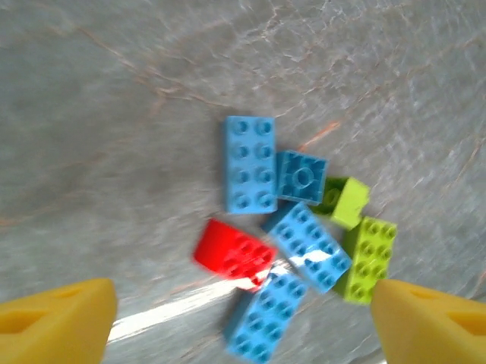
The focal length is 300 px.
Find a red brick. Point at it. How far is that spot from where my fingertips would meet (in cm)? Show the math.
Where the fingertips would meet: at (243, 292), depth: about 9.4 cm
Red brick: at (233, 254), depth: about 19.4 cm
Forward = object depth - fingertip depth = 19.4 - 9.4 = 10.0 cm
Right of the fingertips: about -0.4 cm
Down from the fingertips: about 1.2 cm
Distance = sqrt(forward^2 + right^2 + down^2) = sqrt(10.0^2 + (-0.4)^2 + 1.2^2) = 10.1 cm
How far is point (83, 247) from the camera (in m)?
0.18
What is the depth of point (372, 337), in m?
0.25
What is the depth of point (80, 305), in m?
0.07
